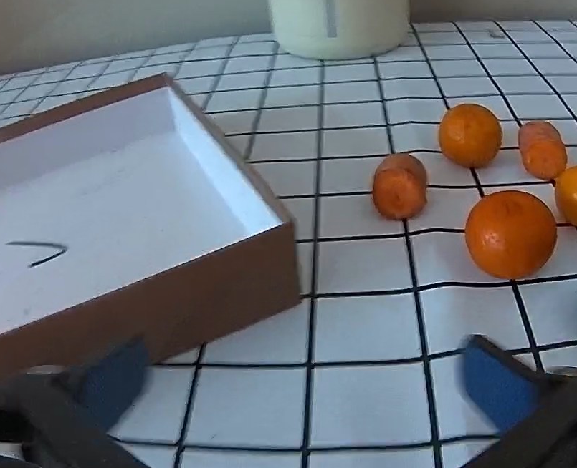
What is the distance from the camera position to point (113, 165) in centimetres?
35.0

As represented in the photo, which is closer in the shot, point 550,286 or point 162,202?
point 550,286

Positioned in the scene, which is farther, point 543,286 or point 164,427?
point 543,286

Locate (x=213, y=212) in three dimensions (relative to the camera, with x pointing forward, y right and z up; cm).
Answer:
(29.8, -4.2, 1.2)

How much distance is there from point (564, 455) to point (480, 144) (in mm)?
242

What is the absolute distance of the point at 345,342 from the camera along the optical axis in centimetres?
21.8

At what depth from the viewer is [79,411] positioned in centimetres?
8.2

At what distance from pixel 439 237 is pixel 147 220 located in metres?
0.160

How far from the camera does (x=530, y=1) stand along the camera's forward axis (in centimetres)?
51.0

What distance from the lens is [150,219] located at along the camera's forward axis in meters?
0.300

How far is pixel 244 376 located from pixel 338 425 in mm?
45

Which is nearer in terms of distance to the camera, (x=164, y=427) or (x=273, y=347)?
(x=164, y=427)

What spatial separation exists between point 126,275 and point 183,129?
13.1 cm

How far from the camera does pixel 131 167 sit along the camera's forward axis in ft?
1.133

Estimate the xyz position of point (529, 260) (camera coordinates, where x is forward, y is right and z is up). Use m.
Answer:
(0.215, 0.103, -0.012)

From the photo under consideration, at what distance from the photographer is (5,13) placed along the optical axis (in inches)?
21.84

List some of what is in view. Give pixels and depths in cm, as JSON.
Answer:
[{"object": "box", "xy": [234, 291], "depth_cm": 21.7}]

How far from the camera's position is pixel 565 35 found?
466 mm
